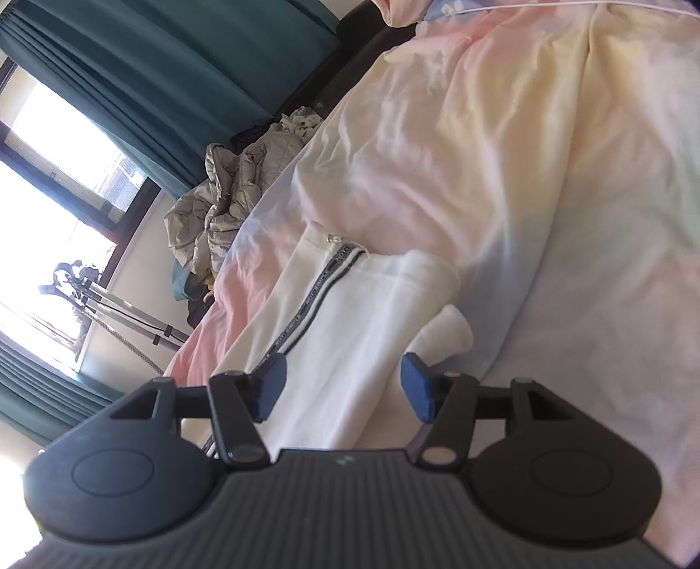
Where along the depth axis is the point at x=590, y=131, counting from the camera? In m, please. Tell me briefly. Relative to the camera, the point at x=590, y=131 sits at a depth of 0.185 m.
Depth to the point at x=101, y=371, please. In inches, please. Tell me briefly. The camera sees the point at x=101, y=371 at a depth of 56.6 in.
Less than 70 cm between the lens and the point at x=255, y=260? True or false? true
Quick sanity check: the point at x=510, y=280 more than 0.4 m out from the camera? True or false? false
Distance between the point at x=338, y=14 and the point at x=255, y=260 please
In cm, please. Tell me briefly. From the point at x=338, y=14 to the point at x=255, y=260 it is 163.3 cm.
